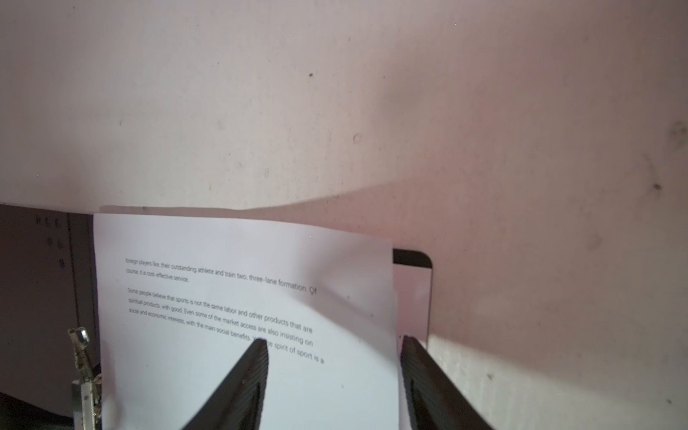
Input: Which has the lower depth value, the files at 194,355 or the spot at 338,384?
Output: the spot at 338,384
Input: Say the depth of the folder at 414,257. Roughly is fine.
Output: 4 inches
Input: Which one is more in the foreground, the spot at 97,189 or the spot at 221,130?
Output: the spot at 221,130
